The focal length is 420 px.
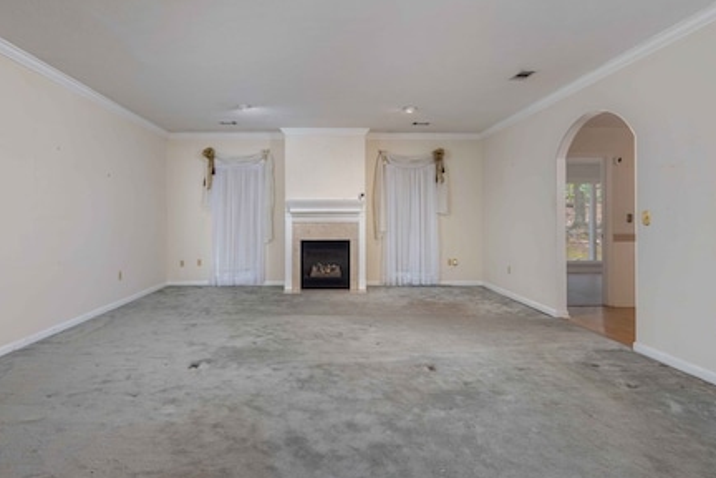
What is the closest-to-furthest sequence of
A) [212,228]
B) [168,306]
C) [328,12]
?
[328,12] < [168,306] < [212,228]

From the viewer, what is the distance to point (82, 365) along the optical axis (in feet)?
9.66

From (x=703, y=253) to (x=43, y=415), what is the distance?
4.14 metres

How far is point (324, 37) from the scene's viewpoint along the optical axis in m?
2.95

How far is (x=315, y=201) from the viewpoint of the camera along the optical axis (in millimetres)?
6127

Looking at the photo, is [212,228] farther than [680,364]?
Yes

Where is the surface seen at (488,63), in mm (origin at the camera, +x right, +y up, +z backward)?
(1097, 1509, -3610)

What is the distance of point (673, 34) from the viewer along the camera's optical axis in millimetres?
3015

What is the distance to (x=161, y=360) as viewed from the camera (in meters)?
3.09

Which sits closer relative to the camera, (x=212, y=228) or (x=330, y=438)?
(x=330, y=438)

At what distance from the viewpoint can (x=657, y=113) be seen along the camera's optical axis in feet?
10.8

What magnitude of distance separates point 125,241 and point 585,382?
494 centimetres

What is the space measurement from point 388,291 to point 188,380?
384 cm

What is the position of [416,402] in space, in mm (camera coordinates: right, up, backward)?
(326, -935, -2522)

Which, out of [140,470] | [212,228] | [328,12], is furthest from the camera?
[212,228]

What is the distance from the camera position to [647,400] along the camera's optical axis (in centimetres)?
264

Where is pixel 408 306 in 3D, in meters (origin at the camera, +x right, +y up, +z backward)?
(0.59, -0.80, -5.22)

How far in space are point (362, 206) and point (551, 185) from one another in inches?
99.4

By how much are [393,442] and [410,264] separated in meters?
4.73

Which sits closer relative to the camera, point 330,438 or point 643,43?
point 330,438

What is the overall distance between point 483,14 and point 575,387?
2434 millimetres

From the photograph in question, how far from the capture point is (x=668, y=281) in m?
3.26

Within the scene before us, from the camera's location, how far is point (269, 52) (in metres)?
3.20
